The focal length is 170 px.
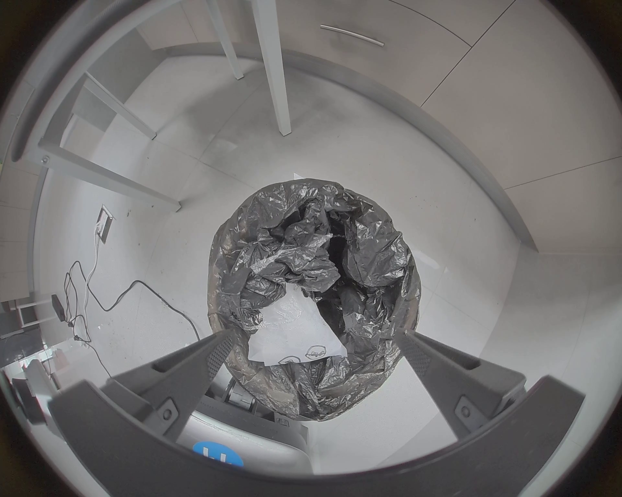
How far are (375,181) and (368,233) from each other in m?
0.35

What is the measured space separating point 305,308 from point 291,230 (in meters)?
0.08

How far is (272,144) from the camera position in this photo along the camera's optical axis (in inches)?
15.93

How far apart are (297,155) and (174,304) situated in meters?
0.55

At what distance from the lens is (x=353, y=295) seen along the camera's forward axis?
190mm

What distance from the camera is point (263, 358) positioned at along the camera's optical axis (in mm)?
150

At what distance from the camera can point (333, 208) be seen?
0.14 m

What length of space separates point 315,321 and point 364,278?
6.7cm

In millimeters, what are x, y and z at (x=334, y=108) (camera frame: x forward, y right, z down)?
(415, 71, -422)

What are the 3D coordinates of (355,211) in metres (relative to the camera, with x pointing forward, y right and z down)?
(0.141, 0.039, -0.032)

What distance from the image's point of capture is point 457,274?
0.43 m

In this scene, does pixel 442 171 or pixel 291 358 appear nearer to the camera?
pixel 291 358

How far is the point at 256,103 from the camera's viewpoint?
1.319 ft

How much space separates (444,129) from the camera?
0.34 meters

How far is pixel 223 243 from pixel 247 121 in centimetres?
45.7

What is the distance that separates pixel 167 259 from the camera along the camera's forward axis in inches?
15.23

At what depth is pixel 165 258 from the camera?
0.39m

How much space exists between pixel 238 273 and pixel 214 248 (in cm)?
4.6

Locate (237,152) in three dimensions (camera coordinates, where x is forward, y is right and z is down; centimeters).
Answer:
(39.9, -20.2, -26.2)

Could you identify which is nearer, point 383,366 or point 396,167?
point 383,366

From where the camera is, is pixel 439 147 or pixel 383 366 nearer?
pixel 383 366
